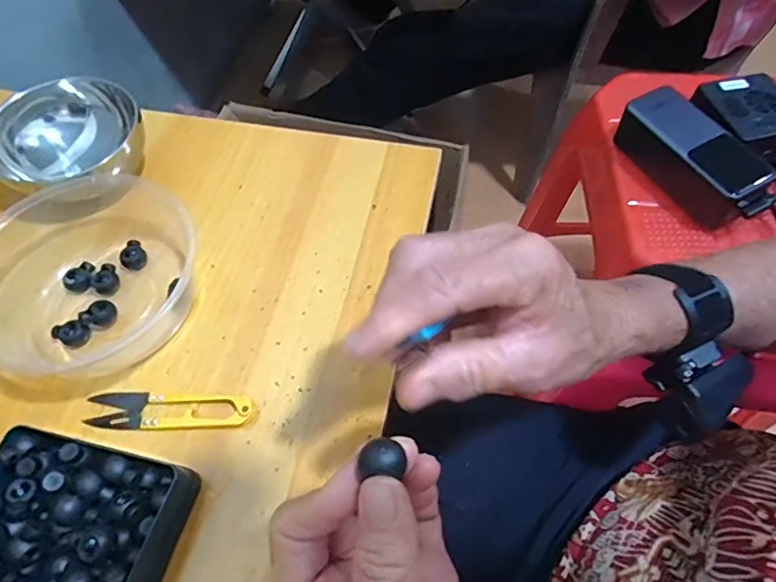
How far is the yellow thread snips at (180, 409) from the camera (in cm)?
33.0
